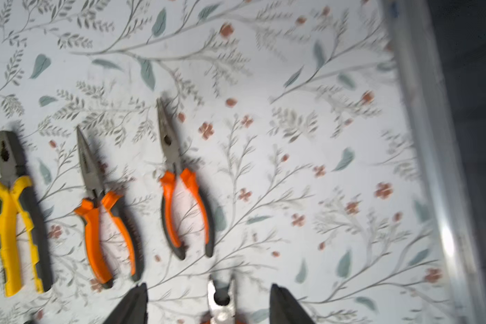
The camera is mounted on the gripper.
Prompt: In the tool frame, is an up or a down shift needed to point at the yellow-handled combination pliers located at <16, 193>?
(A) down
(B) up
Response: A

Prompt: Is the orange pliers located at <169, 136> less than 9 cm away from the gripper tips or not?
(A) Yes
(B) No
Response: B

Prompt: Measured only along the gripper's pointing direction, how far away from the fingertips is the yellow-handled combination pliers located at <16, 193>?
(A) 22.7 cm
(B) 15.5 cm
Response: B

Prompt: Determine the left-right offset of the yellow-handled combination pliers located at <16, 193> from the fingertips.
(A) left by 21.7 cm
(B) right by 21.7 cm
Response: A

